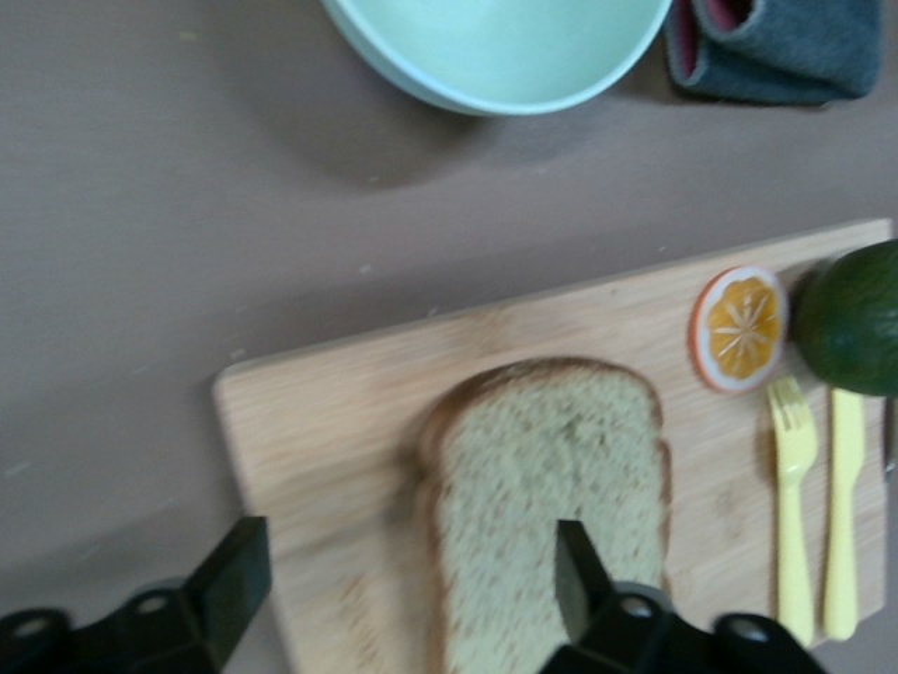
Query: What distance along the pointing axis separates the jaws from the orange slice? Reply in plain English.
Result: 8.9 cm in the pointing direction.
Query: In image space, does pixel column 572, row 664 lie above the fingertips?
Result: No.
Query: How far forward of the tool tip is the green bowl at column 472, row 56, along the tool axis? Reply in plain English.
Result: Around 4.5 cm to go.
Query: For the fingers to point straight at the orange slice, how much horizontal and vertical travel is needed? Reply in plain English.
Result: Needs 14.3 cm to the right and 6.0 cm up to point at the orange slice.
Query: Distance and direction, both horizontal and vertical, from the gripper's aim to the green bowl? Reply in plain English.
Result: The move is 1.8 cm to the right and 15.5 cm up.
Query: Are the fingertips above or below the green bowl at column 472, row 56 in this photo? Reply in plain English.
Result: In the photo, the fingertips are below the green bowl at column 472, row 56.
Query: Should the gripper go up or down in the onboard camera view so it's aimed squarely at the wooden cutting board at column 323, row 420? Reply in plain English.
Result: Up from the camera's view.
